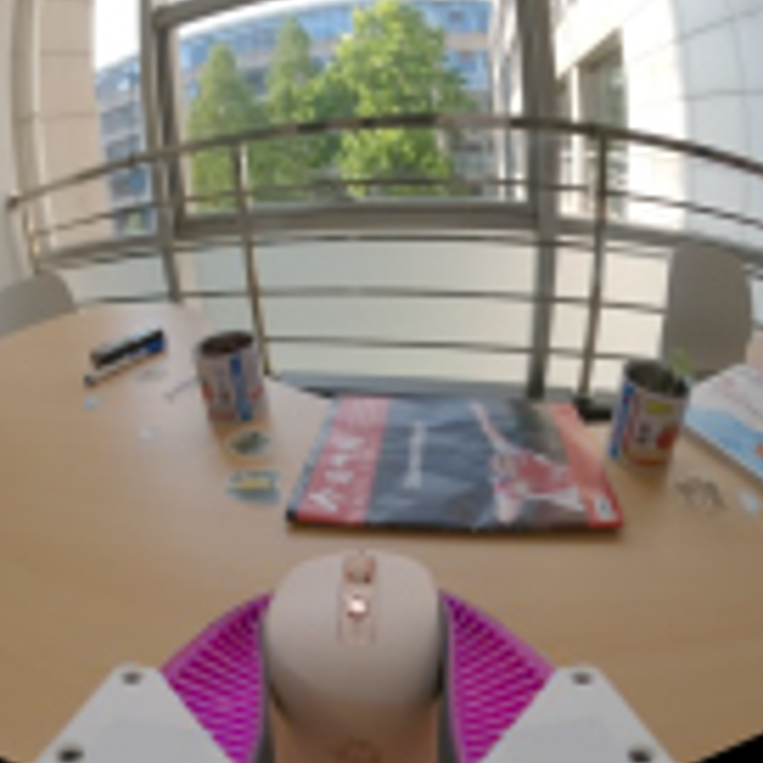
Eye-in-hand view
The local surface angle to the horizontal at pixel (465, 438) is 1 deg.
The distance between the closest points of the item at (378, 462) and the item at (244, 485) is 1.8 cm.
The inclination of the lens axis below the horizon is 27 deg.
